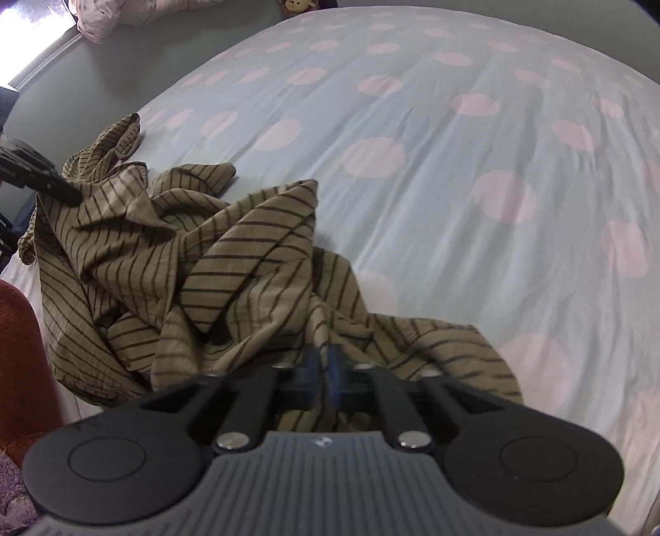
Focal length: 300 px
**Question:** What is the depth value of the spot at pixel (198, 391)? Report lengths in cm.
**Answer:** around 7.6 cm

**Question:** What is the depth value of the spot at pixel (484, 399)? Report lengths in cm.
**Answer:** around 7.1 cm

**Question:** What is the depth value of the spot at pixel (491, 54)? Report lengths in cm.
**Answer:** around 42.3 cm

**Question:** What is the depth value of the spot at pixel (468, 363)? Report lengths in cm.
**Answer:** around 14.7 cm

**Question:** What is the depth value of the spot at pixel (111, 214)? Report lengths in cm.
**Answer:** around 21.0 cm

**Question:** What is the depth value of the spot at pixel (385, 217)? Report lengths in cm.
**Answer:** around 26.9 cm

